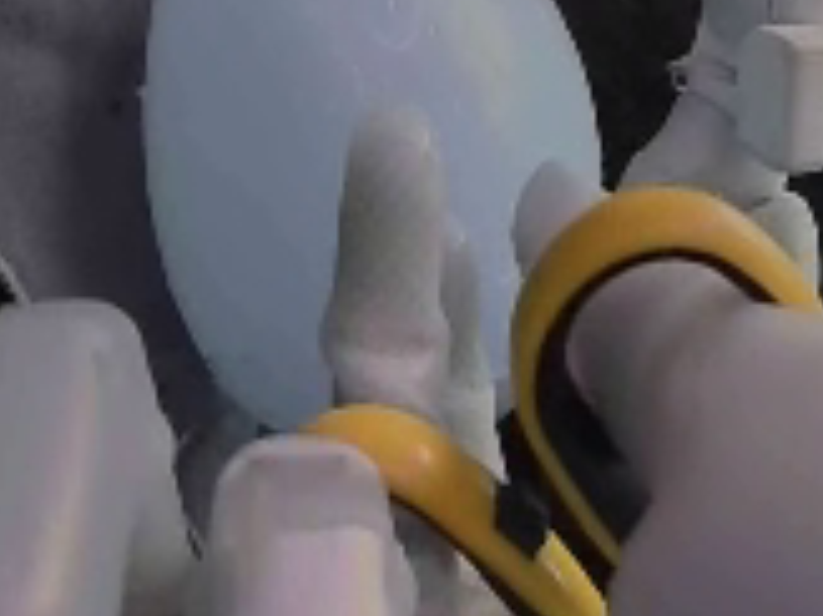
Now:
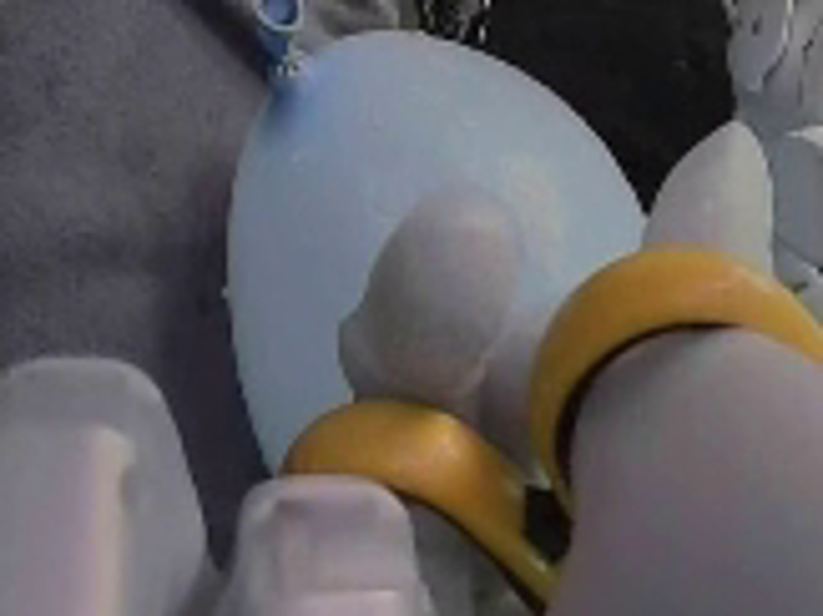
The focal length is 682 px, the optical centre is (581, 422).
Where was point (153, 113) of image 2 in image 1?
out of view
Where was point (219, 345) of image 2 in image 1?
[128, 154]
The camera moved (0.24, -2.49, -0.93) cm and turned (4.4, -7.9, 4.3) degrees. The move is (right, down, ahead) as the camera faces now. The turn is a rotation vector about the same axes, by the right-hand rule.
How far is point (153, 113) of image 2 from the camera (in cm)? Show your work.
Same point in image 1: out of view, so can't triangulate
Depth ≈ 18.5 cm
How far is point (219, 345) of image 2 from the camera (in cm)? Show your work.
Same point in image 1: (128, 154)
Lens distortion: too large to triangulate
Depth ≈ 23.2 cm
